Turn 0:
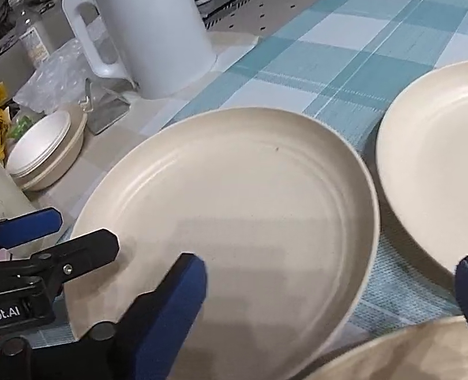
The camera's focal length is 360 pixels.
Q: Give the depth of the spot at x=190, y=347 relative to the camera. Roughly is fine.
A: 18 centimeters
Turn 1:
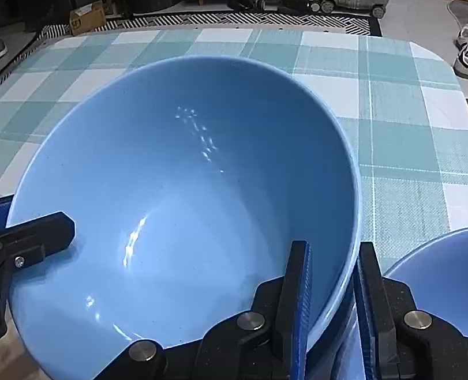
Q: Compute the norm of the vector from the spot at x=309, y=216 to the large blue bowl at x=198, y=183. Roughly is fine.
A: 8 centimeters
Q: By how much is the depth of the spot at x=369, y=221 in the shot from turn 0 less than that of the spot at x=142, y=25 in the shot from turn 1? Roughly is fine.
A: 168 centimeters
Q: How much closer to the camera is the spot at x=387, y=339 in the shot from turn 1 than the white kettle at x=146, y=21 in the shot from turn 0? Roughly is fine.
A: 41 centimeters
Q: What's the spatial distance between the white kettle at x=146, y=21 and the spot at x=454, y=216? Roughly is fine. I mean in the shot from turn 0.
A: 48 centimeters
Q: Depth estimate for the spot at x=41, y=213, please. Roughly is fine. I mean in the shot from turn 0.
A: 25 centimeters
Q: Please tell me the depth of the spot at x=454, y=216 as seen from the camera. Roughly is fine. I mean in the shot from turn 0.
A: 17 centimeters
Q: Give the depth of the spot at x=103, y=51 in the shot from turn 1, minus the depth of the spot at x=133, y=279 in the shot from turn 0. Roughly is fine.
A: 30 centimeters
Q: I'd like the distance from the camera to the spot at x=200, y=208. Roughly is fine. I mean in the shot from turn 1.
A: 22 centimeters
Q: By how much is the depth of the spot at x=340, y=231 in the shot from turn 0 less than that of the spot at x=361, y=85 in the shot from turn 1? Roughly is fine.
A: 20 centimeters
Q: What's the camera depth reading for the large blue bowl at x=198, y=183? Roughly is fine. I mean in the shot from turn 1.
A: 23 centimeters
